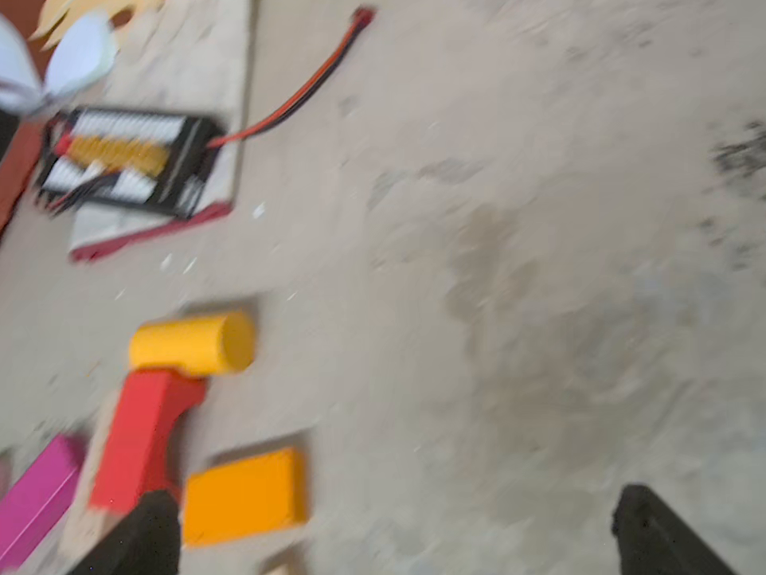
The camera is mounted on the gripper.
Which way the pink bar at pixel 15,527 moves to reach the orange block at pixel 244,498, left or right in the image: right.
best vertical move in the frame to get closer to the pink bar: down
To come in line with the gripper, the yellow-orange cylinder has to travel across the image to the right.
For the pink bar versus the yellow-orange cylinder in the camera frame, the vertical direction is down.
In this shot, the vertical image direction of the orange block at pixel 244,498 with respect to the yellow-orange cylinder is down.
